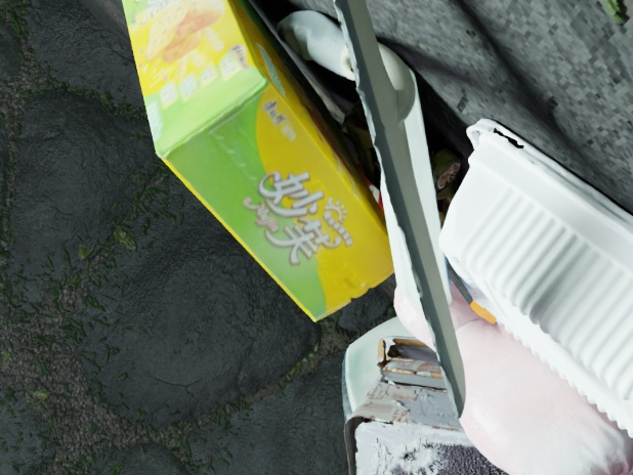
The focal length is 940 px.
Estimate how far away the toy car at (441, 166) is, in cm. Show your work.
Endpoints: (344, 117), (461, 181)
True span ≈ 8.4 cm
Apparent span = √((461 - 344)² + (181 - 117)²) = 133 px
Depth = focal length × true span / apparent span = 940 × 8.4 / 133 = 59.4 cm
